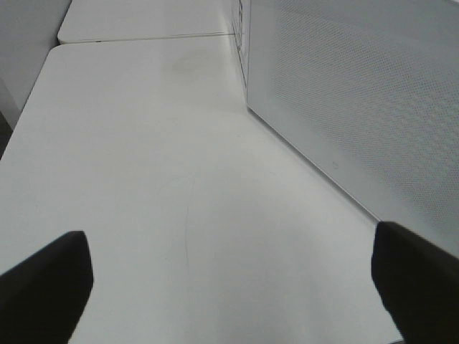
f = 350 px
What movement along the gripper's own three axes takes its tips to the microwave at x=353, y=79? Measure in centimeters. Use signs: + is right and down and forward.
(12.9, -1.8, 25.7)
